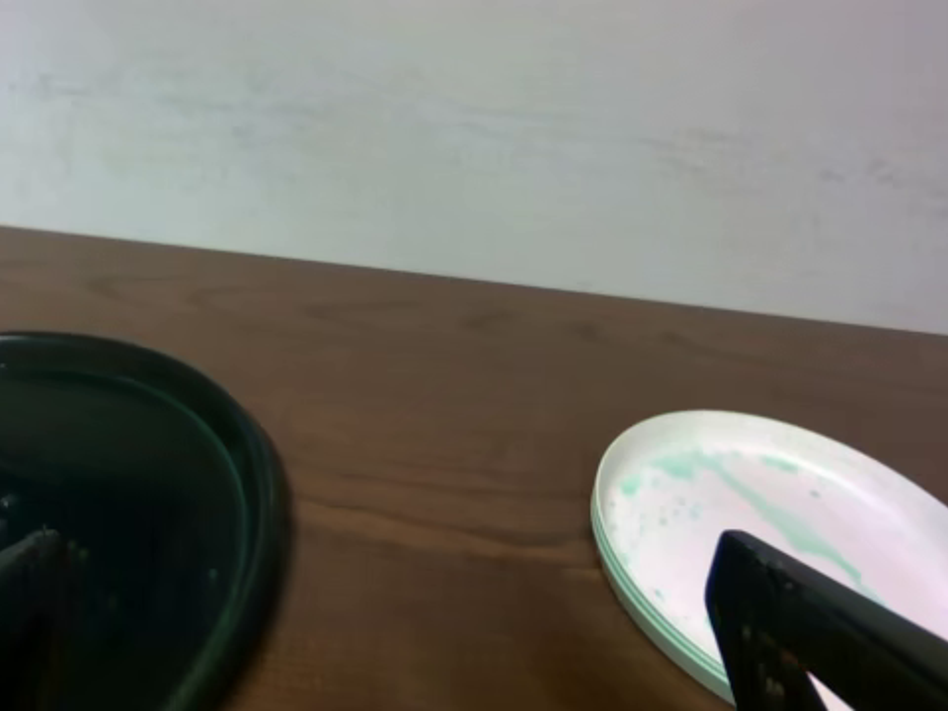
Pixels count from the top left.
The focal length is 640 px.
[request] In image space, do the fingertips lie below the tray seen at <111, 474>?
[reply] Yes.
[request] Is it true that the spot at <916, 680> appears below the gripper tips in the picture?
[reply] Yes.
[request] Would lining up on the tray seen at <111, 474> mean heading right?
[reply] No.
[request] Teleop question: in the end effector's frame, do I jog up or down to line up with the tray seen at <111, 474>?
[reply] Down.
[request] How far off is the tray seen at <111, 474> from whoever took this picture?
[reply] Approximately 13.6 inches.
